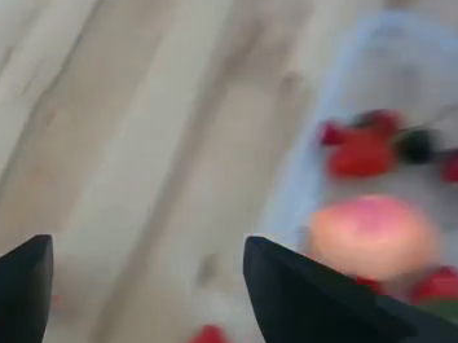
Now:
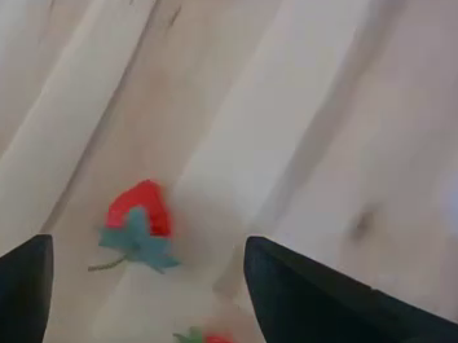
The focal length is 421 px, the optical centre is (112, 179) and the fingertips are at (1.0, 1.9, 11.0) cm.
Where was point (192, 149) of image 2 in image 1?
[66, 221]
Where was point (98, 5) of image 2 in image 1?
out of view
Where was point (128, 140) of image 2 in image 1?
[13, 218]
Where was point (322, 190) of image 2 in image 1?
[173, 245]
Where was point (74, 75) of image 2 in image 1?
out of view
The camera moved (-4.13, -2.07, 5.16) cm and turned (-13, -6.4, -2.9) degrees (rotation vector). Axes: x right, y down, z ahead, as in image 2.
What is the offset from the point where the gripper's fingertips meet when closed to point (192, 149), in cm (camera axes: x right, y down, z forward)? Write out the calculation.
Match in image 1: (66, 221)
Lens distortion: small
Corrected for the turn = (66, 221) rotated by (13, 6.4, 2.9) degrees = (114, 124)
Shift in x = 114 - 192 = -78 px
Pixels from centre = 114 - 112 = 2 px
Depth = (focal length · move right - pixels from centre · move ahead) / shift = (421 · (-4.13) - 2 · 5.16) / (-78) = (-1738.73 - 10.32) / (-78) = -1749.05 / (-78) = 22.4 cm
Right of the camera = (x - centre x) · depth / focal length = (192 - 112) · 22.4 / 421 = 4.3 cm
Down from the camera = (y - centre y) · depth / focal length = (149 - 179) · 22.4 / 421 = -1.6 cm
Offset = (right, down, depth) - fingertips = (4.3, -1.6, 22.4) - (1.0, 1.9, 11.0) = (3.3, -3.5, 11.4) cm
Is that point where the fingertips would close? no
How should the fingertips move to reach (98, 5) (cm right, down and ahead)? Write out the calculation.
Match in image 1: out of view, so can't triangulate
Estimated depth ≈ 22.9 cm
Right of the camera = (x - centre x) · depth / focal length = (98 - 112) · 22.9 / 421 = -0.8 cm
Down from the camera = (y - centre y) · depth / focal length = (5 - 179) · 22.9 / 421 = -9.5 cm
Offset = (right, down, depth) - fingertips = (-0.8, -9.5, 22.9) - (1.0, 1.9, 11.0) = (-1.8, -11.4, 11.9) cm
Is that point where the fingertips would close? no
